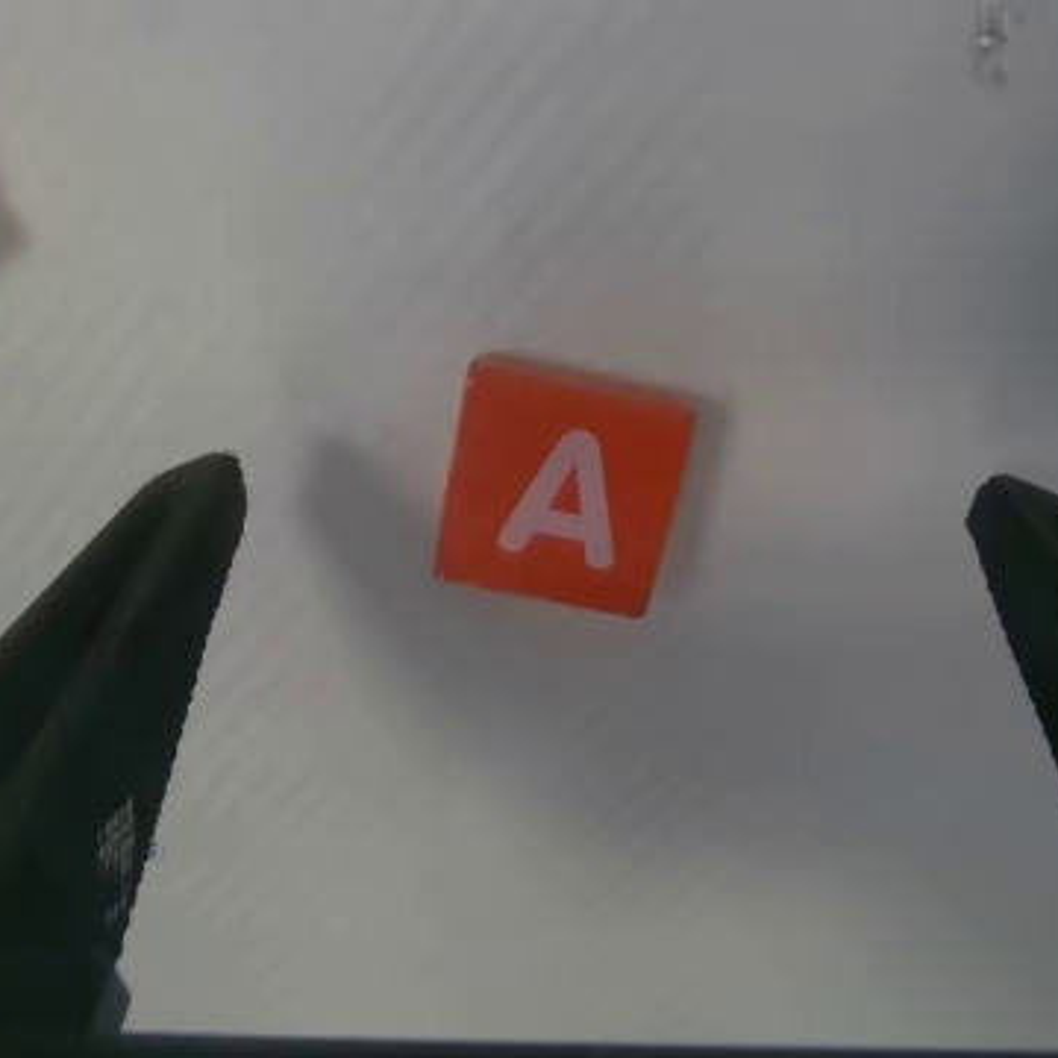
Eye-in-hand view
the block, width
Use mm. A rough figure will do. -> 29 mm
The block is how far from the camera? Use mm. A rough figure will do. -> 125 mm
